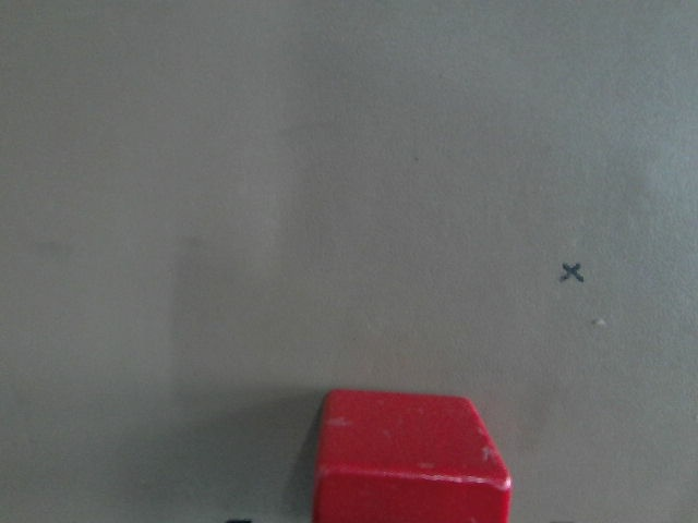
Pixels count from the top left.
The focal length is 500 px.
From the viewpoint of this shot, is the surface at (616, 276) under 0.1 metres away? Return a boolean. False
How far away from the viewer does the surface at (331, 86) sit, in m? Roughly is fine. About 0.16 metres
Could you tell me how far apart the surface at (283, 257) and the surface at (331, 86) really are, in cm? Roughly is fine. About 6 centimetres
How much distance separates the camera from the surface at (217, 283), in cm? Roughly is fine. About 17 centimetres
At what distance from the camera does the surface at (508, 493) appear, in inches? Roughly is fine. About 5 inches
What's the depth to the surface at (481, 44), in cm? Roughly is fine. About 16 centimetres
